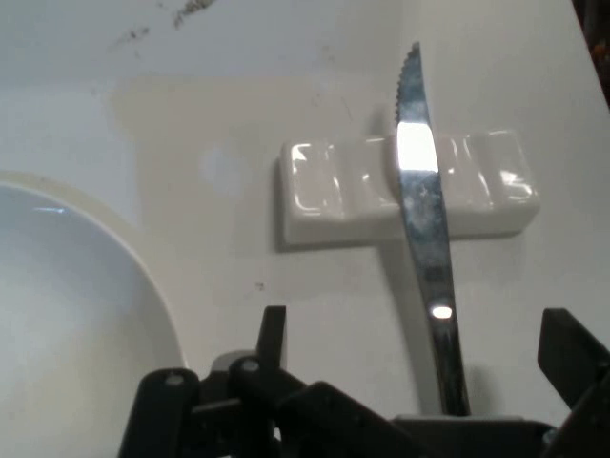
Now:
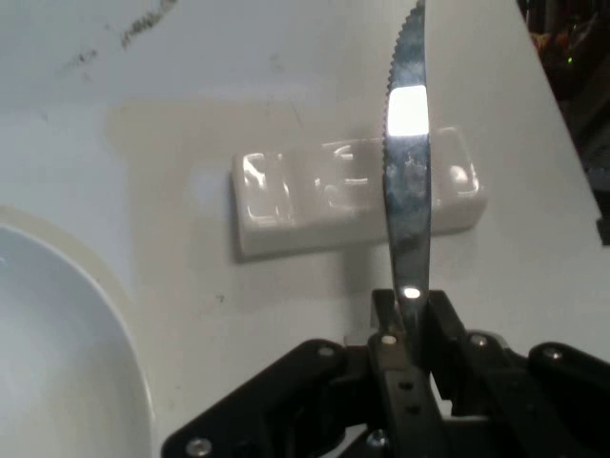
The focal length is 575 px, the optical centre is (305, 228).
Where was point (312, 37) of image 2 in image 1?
[365, 29]
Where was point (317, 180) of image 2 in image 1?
[367, 175]
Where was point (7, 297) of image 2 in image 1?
[50, 270]
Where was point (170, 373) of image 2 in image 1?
[208, 358]
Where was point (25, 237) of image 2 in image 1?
[74, 210]
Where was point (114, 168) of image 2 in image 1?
[161, 148]
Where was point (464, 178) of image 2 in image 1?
[516, 183]
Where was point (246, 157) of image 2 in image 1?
[296, 147]
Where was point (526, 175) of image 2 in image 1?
[577, 184]
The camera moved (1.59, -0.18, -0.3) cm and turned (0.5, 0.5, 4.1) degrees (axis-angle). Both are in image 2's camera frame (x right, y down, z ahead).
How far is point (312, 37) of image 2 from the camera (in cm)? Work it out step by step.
Same point in image 1: (365, 29)
Lens distortion: small
Corrected for the turn = (365, 29) rotated by (-0.5, -0.5, -4.1) degrees = (346, 31)
Parallax in x = 346 - 312 = 34 px
Pixels from centre = 346 - 305 = 41 px
Depth = (focal length * move right - pixels from centre * move ahead) / parallax = (575 * 1.59 - 41 * (-0.3)) / 34 = (914.25 - (-12.3)) / 34 = 926.55 / 34 = 27.3 cm
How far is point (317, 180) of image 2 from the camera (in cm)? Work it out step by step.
Same point in image 1: (367, 175)
Lens distortion: small
Corrected for the turn = (367, 175) rotated by (-0.5, -0.5, -4.1) degrees = (358, 176)
Parallax in x = 358 - 317 = 41 px
Pixels from centre = 358 - 305 = 53 px
Depth = (focal length * move right - pixels from centre * move ahead) / parallax = (575 * 1.59 - 53 * (-0.3)) / 41 = (914.25 - (-15.9)) / 41 = 930.15 / 41 = 22.7 cm
